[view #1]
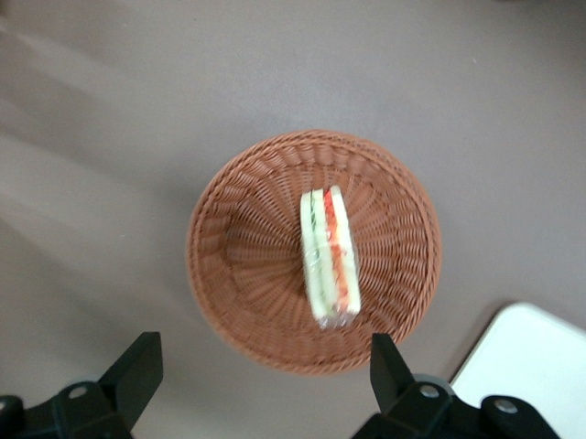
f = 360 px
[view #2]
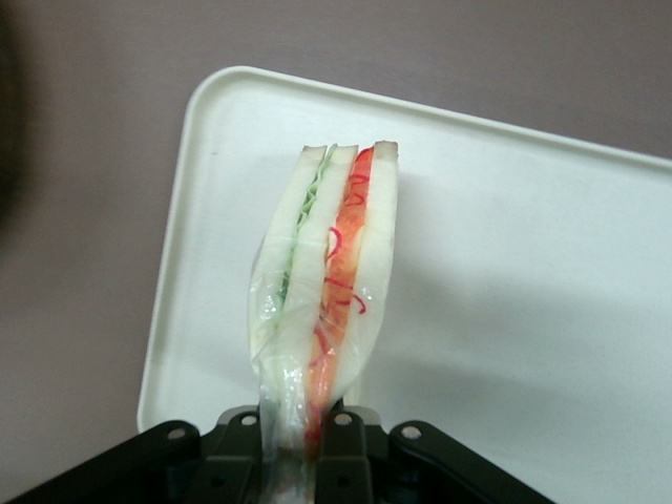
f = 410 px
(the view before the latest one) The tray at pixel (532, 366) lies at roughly 0.488 m from the camera.
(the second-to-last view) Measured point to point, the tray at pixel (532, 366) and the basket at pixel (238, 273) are 0.424 m apart.
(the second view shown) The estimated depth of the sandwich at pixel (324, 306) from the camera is 0.143 m.
